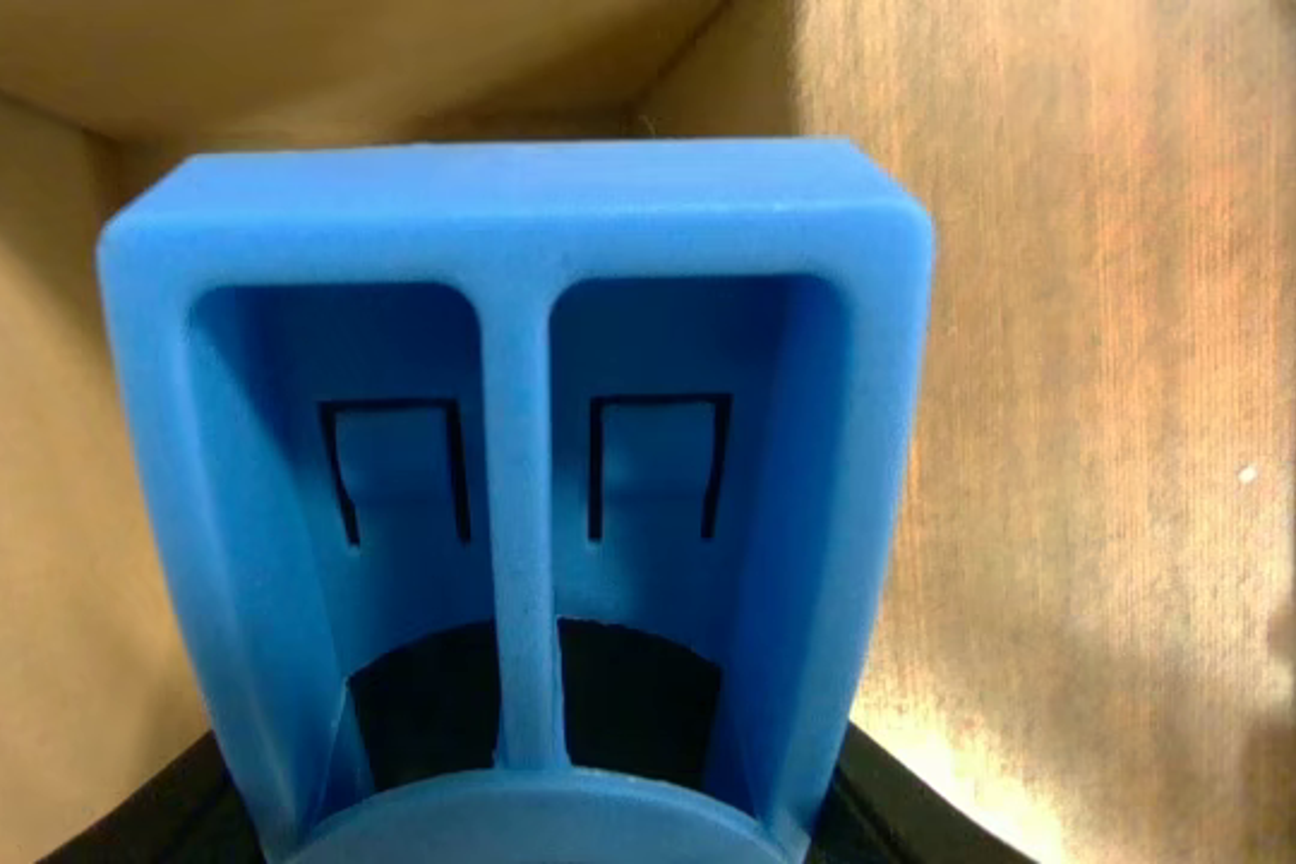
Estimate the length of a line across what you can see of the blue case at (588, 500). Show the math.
Actual span ≈ 5.3 cm
Opposite edges: (147, 500), (896, 500)
Span in the image = 896 - 147 = 749 px
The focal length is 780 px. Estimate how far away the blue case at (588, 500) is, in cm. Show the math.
Depth = focal length * actual span / span in the image = 780 * 5.3 / 749 = 5.5 cm
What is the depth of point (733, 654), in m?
0.075
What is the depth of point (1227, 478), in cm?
24.8
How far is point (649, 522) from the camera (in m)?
0.069
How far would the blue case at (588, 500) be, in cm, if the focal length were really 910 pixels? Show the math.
Depth = focal length * actual span / span in the image = 910 * 5.3 / 749 = 6.4 cm
